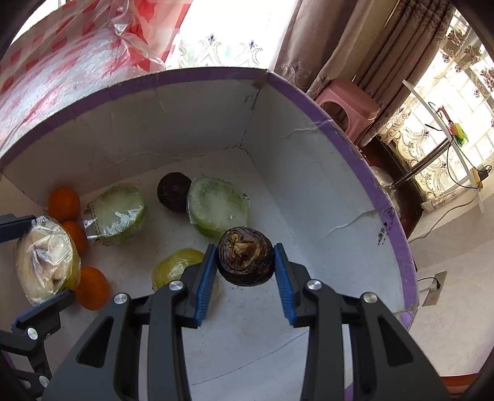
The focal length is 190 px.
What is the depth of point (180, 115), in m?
0.16
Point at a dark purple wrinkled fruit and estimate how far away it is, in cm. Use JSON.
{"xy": [245, 260], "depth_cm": 10.6}
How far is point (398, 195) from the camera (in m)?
1.12
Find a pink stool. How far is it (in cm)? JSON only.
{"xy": [347, 108], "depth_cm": 71.6}
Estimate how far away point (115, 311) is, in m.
0.05
